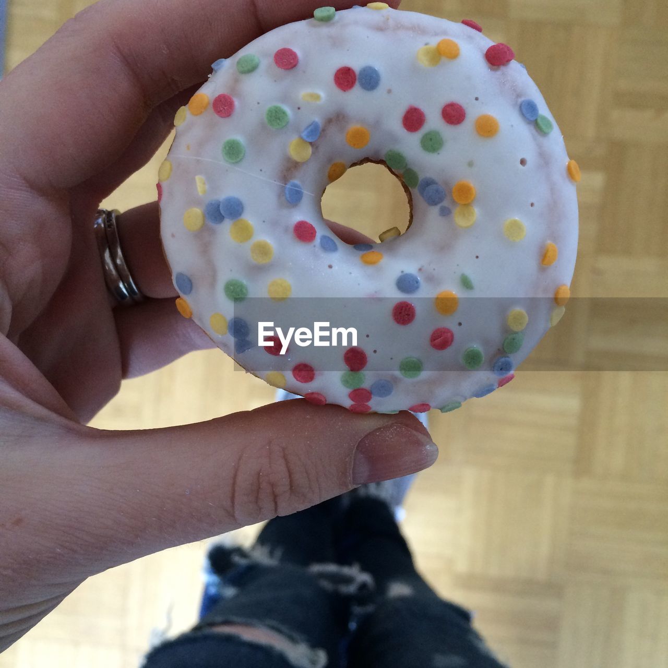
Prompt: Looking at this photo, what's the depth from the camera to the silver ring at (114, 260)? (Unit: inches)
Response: It's roughly 8.4 inches from the lens.

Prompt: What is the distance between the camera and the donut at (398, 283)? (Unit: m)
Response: About 0.160 metres from the camera.

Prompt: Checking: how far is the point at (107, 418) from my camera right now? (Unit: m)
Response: It's roughly 0.282 metres from the lens.

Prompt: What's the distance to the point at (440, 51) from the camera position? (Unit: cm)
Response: The camera is 15.7 centimetres from the point at (440, 51).

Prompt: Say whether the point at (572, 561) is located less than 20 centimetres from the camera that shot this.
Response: no

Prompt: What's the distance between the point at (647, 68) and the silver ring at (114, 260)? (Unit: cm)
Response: The distance is about 16.9 centimetres.

